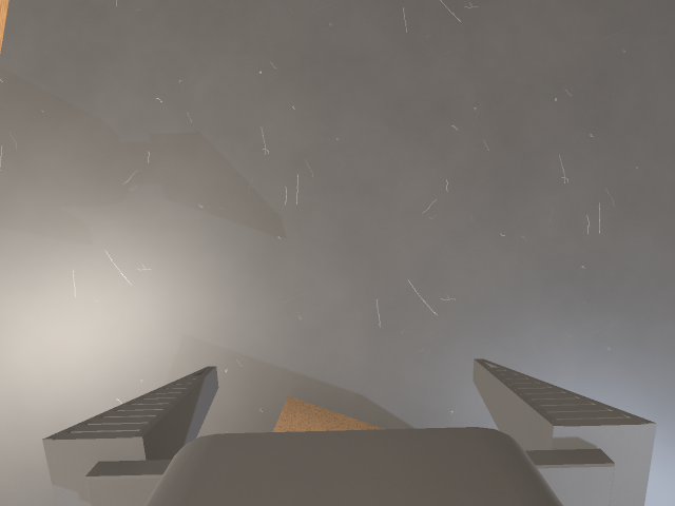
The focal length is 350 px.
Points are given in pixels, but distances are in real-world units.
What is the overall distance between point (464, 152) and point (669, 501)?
0.260 m

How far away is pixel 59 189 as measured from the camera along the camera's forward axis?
0.786 ft

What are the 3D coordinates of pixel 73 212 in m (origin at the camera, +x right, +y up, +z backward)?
(-0.179, 0.027, -0.239)

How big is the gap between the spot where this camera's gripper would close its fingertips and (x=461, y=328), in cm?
11.5

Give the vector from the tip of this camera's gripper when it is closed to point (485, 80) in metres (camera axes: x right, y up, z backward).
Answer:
(0.099, 0.170, -0.094)

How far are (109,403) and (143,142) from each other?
6.89 inches

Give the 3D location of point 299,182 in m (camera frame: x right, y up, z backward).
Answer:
(-0.026, 0.048, -0.239)

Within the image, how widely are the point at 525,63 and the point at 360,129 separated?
0.124 metres

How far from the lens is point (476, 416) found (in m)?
0.229

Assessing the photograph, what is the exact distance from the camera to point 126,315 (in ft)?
0.769

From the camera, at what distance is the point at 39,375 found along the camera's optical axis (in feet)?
0.761

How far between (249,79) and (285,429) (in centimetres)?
22.3

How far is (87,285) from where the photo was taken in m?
0.236

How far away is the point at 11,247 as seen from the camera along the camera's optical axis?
0.779 feet

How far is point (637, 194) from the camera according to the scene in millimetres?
238

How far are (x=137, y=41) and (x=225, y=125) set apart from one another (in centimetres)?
8.7

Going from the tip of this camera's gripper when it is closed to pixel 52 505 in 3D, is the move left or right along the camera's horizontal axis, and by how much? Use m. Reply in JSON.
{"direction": "left", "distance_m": 0.187}

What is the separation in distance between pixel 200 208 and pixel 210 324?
78 millimetres

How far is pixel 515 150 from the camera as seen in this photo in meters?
0.240

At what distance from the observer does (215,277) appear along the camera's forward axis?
0.773ft

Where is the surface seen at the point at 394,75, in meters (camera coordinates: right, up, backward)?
(0.040, 0.123, -0.244)

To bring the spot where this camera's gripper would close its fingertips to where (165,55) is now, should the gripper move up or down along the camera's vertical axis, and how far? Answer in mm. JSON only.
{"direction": "up", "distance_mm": 189}
